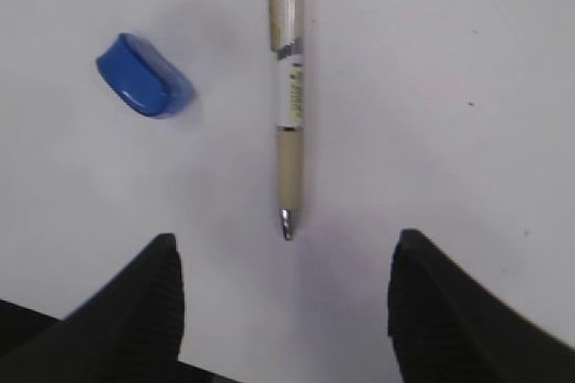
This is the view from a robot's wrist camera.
> Which vertical edge of the frame is the closest one to the blue sharpener @ (144, 75), right or left?
A: right
B: left
B
> For someone opposite the camera, to bring the beige pen @ (286, 102) closer to the blue sharpener @ (144, 75), should I say move it to your left or right?
A: left
B: right
B
